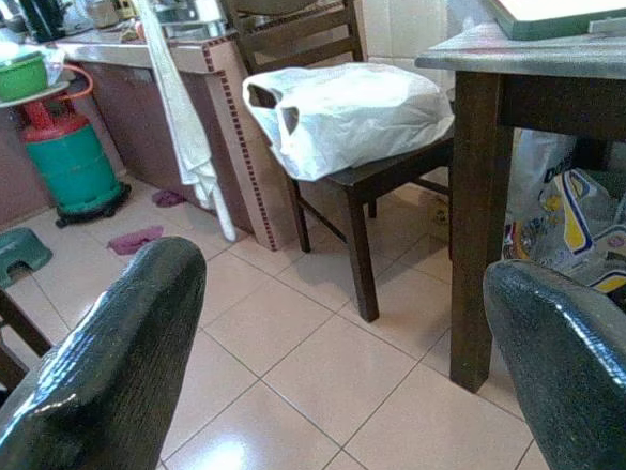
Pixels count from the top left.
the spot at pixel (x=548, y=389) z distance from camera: 8 centimetres
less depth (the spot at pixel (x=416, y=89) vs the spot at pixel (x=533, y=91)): the spot at pixel (x=533, y=91)
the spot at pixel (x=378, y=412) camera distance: 91 centimetres
